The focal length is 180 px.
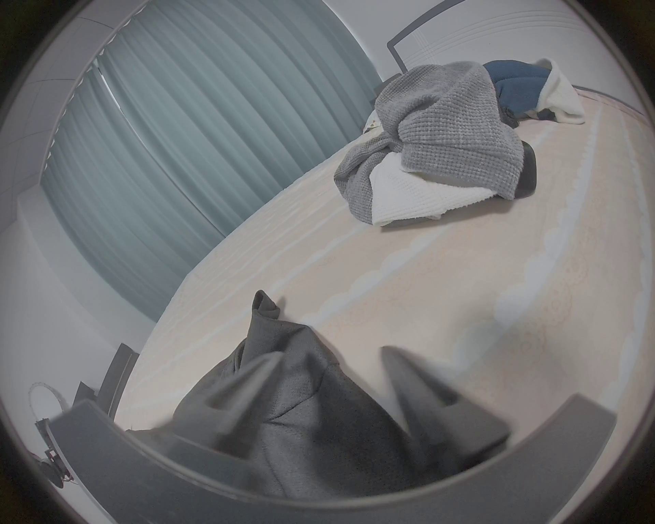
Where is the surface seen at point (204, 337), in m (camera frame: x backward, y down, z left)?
(-0.229, 0.118, 0.191)

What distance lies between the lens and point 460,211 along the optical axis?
123 mm

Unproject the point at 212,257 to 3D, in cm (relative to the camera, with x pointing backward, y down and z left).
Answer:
(-77.9, -2.0, 56.5)

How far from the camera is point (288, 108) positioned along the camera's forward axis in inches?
38.59

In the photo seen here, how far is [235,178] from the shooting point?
1151 millimetres

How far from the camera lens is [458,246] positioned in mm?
106

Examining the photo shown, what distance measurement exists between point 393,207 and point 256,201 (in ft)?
4.44

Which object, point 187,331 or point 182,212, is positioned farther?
point 182,212

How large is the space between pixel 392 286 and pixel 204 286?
0.53 metres

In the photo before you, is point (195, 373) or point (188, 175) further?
point (188, 175)

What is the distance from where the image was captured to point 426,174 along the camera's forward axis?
0.369 feet

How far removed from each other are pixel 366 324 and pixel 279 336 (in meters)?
0.06

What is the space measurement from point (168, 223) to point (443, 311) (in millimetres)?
1817

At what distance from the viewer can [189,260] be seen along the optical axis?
1.39 metres

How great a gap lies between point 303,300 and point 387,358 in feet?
0.32

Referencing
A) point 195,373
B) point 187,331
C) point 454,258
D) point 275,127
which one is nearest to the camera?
point 454,258

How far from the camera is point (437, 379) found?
61 millimetres

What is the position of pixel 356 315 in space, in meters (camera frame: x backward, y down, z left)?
(-0.117, 0.037, -0.020)

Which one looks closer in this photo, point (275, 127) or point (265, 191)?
point (275, 127)

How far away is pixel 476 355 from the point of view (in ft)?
0.20

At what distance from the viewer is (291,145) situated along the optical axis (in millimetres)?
1124

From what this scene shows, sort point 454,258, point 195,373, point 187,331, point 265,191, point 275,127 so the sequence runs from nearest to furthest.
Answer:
point 454,258 → point 195,373 → point 187,331 → point 275,127 → point 265,191

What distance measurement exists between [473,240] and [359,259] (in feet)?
0.30
